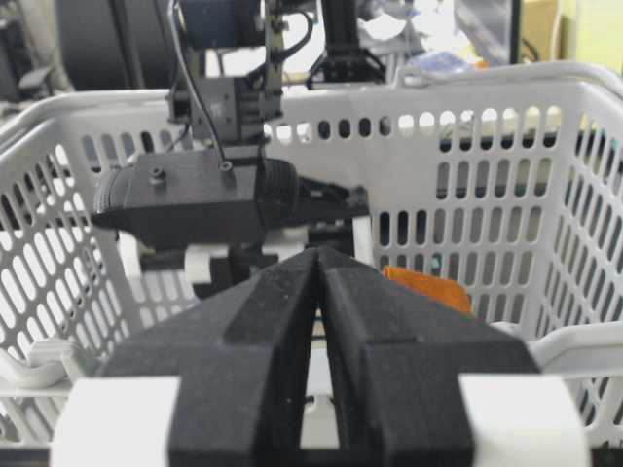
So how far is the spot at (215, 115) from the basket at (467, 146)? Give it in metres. 0.193 m.
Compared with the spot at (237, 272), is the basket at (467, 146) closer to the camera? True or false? False.
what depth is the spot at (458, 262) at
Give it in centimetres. 50.4 cm.
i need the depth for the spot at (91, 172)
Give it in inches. 18.0 in.
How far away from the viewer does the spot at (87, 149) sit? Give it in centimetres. 44.8 cm.
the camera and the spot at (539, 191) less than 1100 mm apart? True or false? True.
